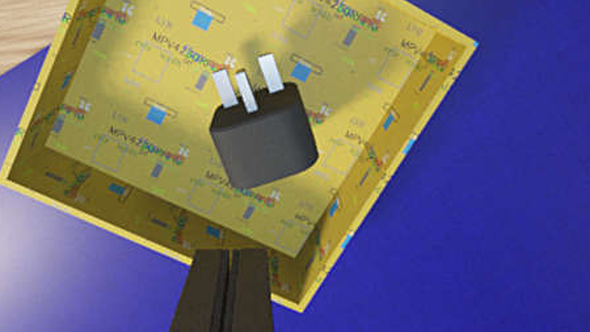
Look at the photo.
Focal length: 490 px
Input: What is the distance that the fingertips are from the tray at 160,96 in cm? Return JSON.
Output: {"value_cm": 14.0}
Input: Where does the plug at 261,129 sit laterally compared with the fingertips in cm? Return JSON. Positive means right.
Output: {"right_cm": 0.6}
Input: Which direction and how far sideways to align the fingertips with point 455,22 in cm? Return JSON. Positive means right.
Output: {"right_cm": 9.8}
Input: How far to the left or right of where the gripper is pointing is point 514,9 in cm? Return JSON. Use signs: + is right.
Output: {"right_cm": 12.6}
